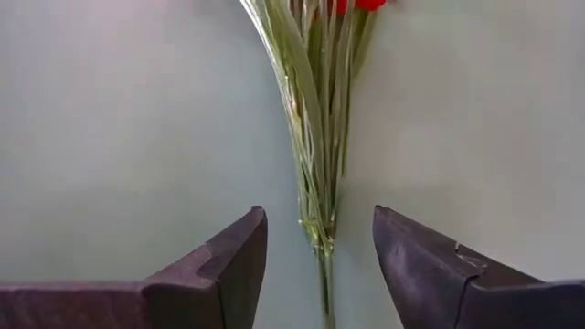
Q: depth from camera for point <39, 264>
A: The depth is 5.1 in.
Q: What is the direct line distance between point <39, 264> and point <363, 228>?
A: About 5.7 in apart.
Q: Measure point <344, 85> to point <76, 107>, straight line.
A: ~4.9 in
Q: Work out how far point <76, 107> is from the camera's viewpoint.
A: Its depth is about 5.4 in.
